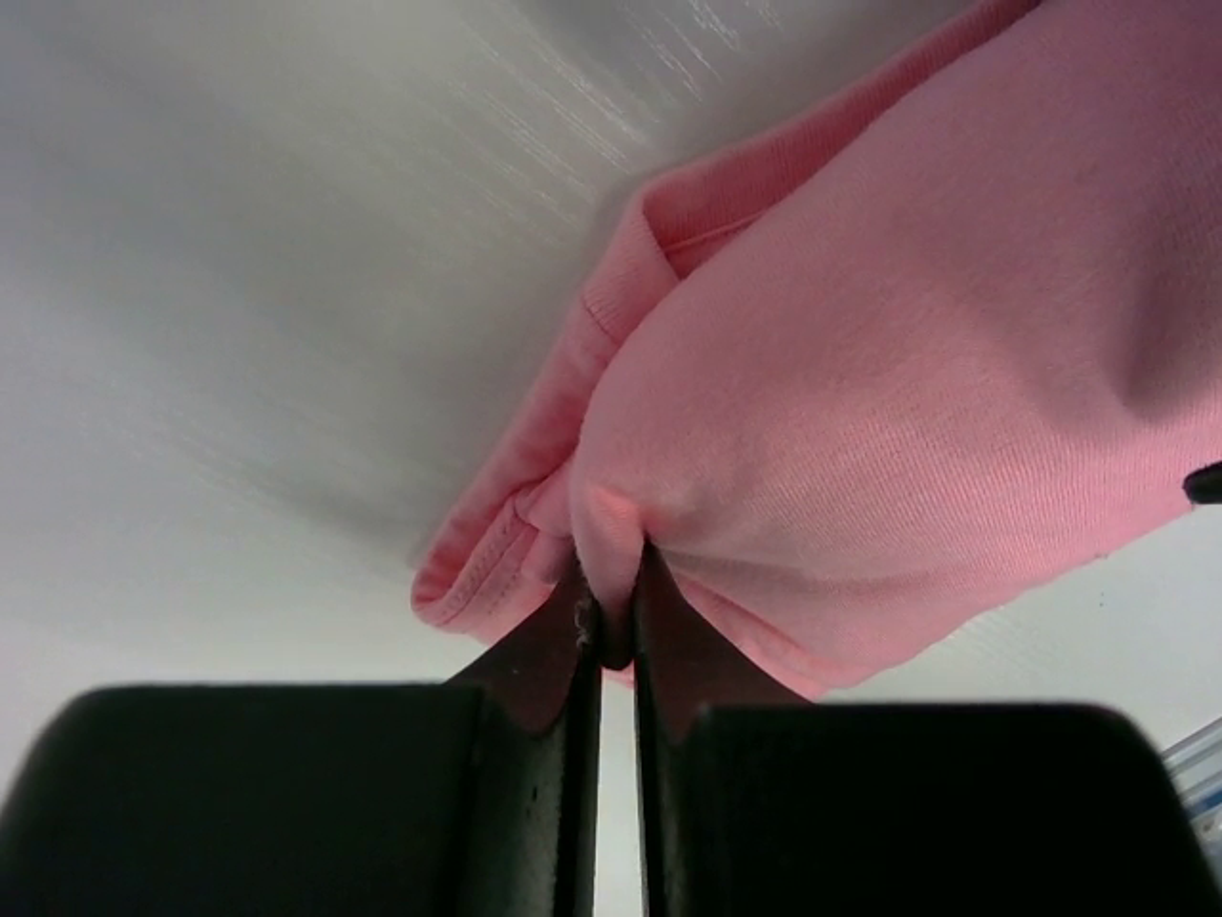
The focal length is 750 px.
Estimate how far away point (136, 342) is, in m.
0.12
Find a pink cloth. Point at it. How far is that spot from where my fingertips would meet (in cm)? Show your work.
Where the fingertips would meet: at (613, 555), depth ≈ 14.9 cm
Pink cloth: at (884, 363), depth ≈ 10.5 cm
Forward = object depth − fingertip depth = 10.5 − 14.9 = -4.4 cm
Right of the fingertips ≈ 3.9 cm
Down from the fingertips ≈ -3.2 cm
Straight-line distance = √(forward² + right² + down²) = √((-4.4)² + 3.9² + (-3.2)²) = 6.7 cm
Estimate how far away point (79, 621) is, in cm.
14.9
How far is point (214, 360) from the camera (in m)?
0.12
